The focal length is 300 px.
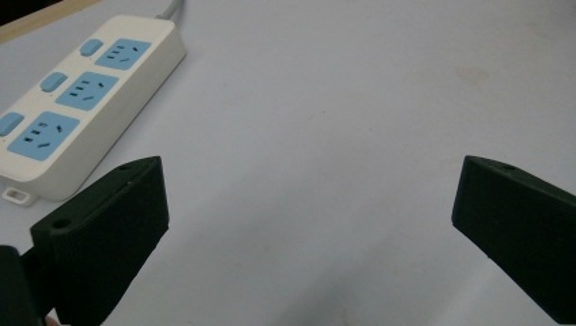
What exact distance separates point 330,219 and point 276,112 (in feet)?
0.30

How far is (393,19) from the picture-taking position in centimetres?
26.7

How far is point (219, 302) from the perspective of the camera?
151mm

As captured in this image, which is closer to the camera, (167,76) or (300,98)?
(300,98)

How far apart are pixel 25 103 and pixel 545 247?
0.940 feet

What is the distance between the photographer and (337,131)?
204 mm

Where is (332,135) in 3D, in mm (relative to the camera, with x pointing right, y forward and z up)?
(30, 203, 19)

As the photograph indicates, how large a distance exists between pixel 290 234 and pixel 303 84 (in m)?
0.12

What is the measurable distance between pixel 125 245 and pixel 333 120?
0.538 ft

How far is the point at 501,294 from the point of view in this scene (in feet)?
0.47

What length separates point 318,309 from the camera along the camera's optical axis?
14.6 centimetres

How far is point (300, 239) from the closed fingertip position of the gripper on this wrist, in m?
0.07

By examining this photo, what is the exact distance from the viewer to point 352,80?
22.9 centimetres

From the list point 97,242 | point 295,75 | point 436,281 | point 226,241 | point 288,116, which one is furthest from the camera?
point 295,75

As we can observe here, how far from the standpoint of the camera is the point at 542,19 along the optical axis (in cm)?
25.0

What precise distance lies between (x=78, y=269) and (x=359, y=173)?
154 millimetres

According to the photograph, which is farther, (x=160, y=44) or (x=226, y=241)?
(x=160, y=44)

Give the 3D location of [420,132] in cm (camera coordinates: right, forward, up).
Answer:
(8.9, 19.7, 2.1)

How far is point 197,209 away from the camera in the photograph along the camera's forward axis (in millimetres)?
181

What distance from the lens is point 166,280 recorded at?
15.9 centimetres

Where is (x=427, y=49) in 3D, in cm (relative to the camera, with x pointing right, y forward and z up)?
(11.4, 24.1, 9.4)

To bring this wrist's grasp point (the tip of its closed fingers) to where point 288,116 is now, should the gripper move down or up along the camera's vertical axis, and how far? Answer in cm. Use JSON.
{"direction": "up", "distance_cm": 3.6}

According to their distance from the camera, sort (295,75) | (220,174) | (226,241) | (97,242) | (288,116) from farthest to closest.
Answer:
(295,75) → (288,116) → (220,174) → (226,241) → (97,242)

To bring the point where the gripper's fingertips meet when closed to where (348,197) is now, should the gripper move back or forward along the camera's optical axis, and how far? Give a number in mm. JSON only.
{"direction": "forward", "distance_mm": 65}

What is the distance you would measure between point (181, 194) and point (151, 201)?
0.365 ft

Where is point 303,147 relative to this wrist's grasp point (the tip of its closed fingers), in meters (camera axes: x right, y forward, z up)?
(0.000, 0.087, 0.013)

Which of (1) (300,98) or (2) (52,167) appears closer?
(2) (52,167)
